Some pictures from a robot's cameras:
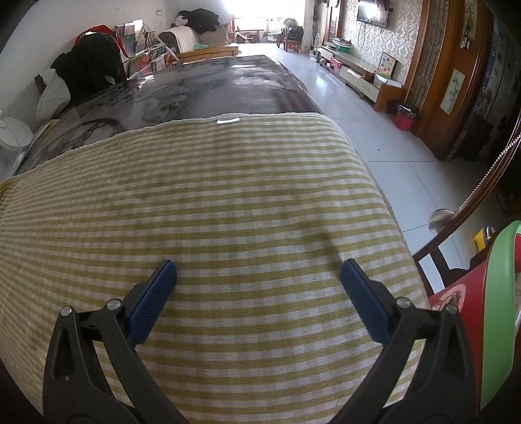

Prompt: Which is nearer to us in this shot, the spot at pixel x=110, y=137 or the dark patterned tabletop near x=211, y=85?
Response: spot at pixel x=110, y=137

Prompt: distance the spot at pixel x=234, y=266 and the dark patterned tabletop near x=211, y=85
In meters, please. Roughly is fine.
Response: 0.31

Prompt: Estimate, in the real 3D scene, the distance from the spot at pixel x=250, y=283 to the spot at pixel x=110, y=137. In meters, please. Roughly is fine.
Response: 0.26

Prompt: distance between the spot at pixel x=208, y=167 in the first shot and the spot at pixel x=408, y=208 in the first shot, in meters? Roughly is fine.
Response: 1.36

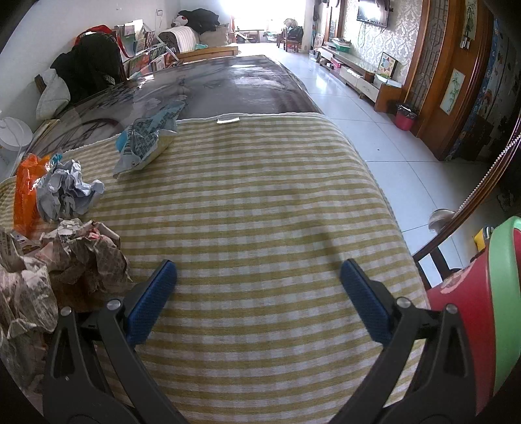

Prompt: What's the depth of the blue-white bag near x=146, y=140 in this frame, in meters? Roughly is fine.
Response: 0.14

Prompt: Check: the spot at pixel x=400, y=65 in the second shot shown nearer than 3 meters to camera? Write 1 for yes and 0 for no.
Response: 1

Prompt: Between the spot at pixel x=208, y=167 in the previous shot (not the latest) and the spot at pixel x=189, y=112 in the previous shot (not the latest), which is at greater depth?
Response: spot at pixel x=189, y=112 in the previous shot (not the latest)

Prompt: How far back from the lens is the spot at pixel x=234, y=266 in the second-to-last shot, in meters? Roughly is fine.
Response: 0.12

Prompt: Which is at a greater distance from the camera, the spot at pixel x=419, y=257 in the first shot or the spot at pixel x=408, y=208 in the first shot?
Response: spot at pixel x=408, y=208 in the first shot

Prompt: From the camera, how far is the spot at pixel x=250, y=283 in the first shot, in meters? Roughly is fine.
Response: 0.11

